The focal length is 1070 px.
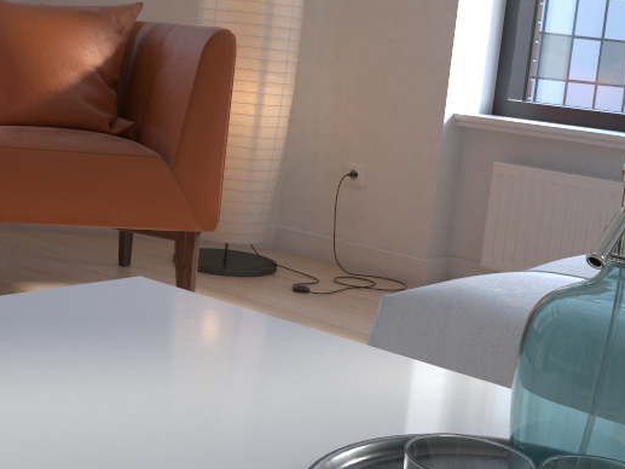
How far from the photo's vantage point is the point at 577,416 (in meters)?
0.74

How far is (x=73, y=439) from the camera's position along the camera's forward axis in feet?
2.70

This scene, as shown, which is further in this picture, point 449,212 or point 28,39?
point 449,212

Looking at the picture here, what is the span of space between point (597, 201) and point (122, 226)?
151 cm

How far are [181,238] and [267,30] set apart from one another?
89 centimetres

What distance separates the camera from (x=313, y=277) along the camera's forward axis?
3643mm

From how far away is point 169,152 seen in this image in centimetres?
278

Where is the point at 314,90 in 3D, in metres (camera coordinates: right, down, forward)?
(0.01, -0.53, 3.92)

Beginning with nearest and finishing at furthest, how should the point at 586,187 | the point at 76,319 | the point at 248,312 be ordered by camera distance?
the point at 76,319, the point at 248,312, the point at 586,187

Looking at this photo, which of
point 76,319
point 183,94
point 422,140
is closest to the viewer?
point 76,319

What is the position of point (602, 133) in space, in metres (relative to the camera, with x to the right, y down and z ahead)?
(0.90, -0.31, 3.36)

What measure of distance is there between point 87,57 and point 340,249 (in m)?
1.30

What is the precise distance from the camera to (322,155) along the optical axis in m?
3.92

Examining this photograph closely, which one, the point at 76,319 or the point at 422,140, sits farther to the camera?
the point at 422,140

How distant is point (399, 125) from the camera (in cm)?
372

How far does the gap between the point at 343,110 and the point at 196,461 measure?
311cm

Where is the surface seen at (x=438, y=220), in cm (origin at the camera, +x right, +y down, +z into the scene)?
(43, -5, 371)

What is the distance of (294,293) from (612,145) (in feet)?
3.56

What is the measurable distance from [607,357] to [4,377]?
515mm

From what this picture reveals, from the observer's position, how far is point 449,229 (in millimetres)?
3786

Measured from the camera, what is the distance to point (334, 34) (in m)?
3.85

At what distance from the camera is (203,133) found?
9.07 ft

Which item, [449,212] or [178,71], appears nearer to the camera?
[178,71]
